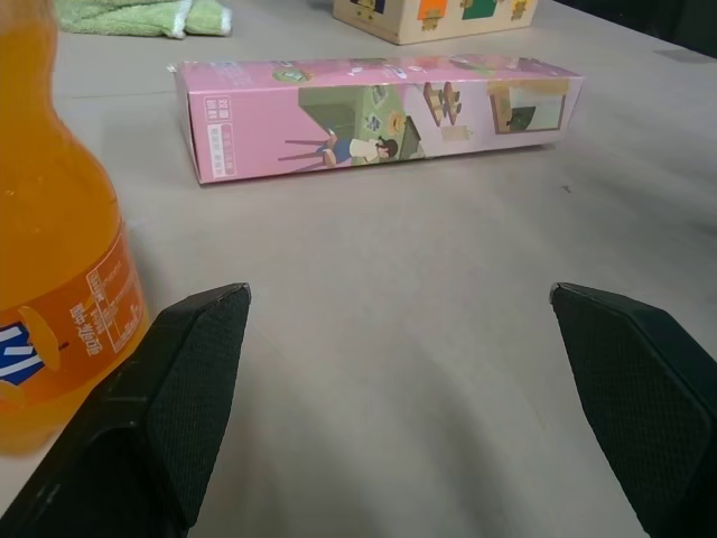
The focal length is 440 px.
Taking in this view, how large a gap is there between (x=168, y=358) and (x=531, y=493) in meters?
0.116

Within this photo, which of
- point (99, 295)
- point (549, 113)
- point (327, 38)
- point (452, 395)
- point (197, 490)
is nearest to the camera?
point (197, 490)

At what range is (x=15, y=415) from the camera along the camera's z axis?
108mm

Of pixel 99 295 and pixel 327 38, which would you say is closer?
pixel 99 295

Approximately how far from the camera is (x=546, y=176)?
0.940 ft

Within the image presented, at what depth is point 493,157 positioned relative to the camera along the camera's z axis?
300mm

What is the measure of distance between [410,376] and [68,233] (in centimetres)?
11.3

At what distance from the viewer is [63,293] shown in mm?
101

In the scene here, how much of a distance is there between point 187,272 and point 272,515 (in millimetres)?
105

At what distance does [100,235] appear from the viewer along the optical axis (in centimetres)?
10.8

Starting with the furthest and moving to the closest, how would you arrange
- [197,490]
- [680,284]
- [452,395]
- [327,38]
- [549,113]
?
[327,38], [549,113], [680,284], [452,395], [197,490]

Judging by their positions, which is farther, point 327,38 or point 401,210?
point 327,38

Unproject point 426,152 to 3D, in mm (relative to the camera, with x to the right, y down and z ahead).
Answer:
(43, -75, 283)

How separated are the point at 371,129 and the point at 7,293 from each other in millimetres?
204

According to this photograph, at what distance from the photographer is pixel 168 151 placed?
255 millimetres

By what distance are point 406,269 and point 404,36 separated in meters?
0.378

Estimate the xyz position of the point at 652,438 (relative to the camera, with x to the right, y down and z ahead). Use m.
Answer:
(0.045, 0.026, 0.067)

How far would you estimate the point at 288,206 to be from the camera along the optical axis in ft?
0.751

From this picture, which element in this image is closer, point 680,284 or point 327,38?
point 680,284

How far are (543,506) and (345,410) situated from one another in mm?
65

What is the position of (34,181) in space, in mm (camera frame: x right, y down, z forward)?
(-70, -19, 93)

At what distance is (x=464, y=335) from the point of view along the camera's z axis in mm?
176

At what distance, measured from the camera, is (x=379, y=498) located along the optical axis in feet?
0.412
